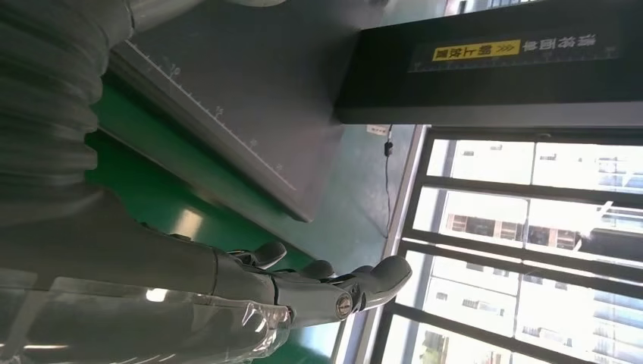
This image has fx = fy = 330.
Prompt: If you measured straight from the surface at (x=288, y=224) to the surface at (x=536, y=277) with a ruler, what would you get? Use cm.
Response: Approximately 278.5 centimetres.

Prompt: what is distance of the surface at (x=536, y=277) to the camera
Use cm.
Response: Approximately 252.2 centimetres.

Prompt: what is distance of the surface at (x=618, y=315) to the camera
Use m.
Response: Approximately 2.256 metres.

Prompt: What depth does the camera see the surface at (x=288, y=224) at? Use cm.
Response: Approximately 43.8 centimetres.

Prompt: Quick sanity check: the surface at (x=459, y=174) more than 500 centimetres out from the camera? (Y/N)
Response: N.

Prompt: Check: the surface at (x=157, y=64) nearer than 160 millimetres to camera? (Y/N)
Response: N.

